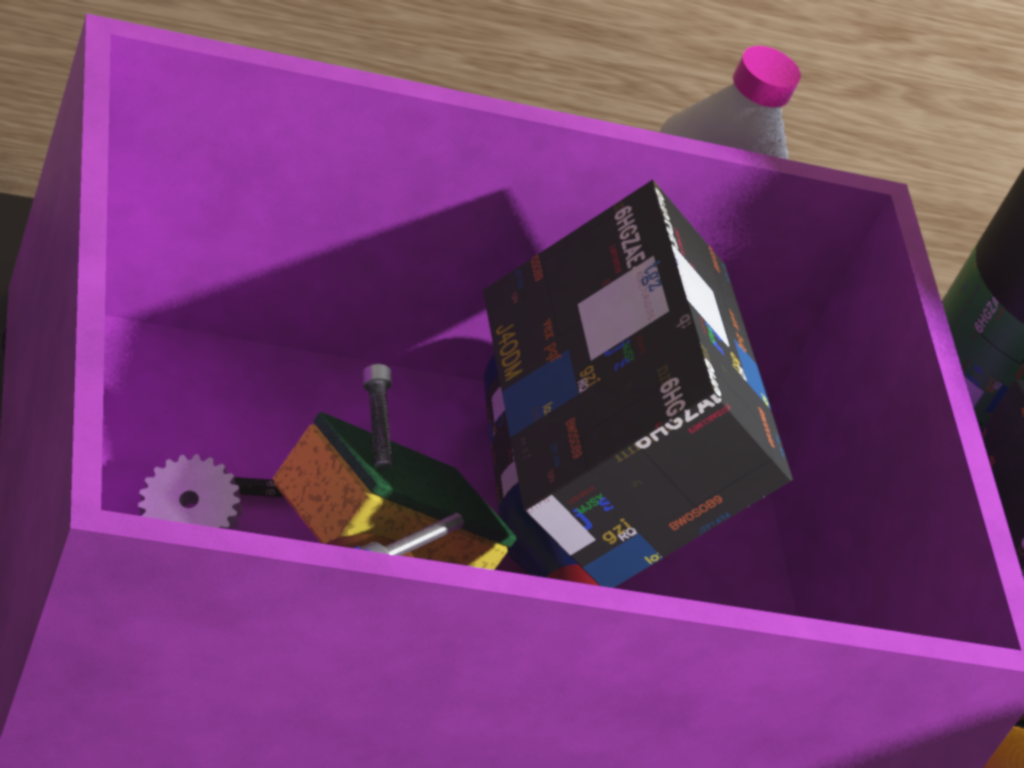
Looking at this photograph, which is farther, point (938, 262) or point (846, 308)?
point (938, 262)

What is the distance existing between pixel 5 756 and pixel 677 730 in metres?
0.268

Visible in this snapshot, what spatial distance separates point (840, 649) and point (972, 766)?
0.350 ft

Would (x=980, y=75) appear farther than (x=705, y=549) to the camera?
Yes

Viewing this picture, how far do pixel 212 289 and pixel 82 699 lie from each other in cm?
29.9

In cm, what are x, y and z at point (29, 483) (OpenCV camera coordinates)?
(-19.7, 4.1, 108.8)

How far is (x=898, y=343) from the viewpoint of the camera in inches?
48.80

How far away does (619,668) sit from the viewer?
1.048m

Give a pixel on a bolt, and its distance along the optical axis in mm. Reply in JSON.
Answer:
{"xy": [379, 413], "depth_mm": 1163}

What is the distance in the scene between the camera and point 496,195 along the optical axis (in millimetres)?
1252

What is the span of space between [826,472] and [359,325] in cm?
23.8

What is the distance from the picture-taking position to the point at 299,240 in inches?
49.63

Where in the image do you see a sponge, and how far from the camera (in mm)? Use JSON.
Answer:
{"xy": [387, 498], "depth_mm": 1147}

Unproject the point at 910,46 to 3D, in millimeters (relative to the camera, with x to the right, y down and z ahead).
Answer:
(259, -220, 1736)

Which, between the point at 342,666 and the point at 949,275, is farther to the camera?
the point at 949,275

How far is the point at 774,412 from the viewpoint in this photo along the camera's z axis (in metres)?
1.366

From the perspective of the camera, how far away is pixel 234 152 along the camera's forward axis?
1.218 metres

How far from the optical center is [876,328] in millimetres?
1265

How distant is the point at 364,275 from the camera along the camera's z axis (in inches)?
50.42
